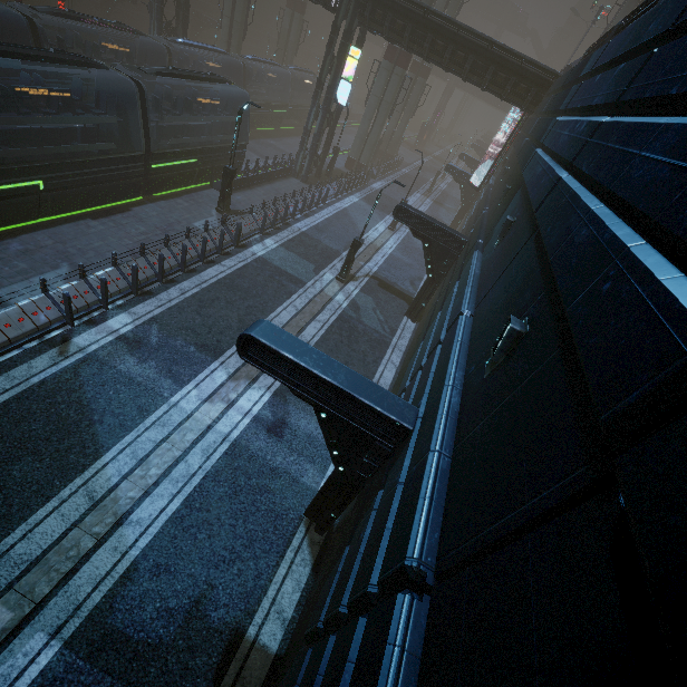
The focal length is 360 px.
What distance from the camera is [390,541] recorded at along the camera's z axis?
4.33m

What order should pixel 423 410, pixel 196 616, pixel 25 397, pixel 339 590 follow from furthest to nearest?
pixel 25 397, pixel 196 616, pixel 423 410, pixel 339 590

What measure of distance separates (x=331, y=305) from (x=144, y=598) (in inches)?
499

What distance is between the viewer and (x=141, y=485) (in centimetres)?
859

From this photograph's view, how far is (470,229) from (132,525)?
1849cm

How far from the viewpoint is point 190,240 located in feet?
50.5

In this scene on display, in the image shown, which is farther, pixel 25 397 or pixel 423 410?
pixel 25 397

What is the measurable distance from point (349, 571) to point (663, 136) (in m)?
6.41

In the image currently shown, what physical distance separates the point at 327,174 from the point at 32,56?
2169cm

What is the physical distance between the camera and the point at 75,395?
378 inches

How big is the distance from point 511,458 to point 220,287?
14029mm

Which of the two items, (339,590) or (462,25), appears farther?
(462,25)

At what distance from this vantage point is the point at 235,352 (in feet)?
41.8

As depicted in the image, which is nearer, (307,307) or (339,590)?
(339,590)

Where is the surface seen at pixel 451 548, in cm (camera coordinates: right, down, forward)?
(102, 194, 336)

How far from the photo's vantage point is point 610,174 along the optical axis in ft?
13.5

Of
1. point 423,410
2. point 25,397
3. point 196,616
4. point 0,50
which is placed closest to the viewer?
point 423,410

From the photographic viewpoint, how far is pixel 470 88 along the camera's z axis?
6422 cm

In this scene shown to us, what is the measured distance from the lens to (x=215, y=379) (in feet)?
38.1

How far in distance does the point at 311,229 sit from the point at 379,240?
5.35 meters

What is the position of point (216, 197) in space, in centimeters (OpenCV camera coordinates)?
(-732, -843, 2080)

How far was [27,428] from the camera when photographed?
860cm

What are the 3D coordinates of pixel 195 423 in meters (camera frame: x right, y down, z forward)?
(-4.21, 2.28, 10.24)
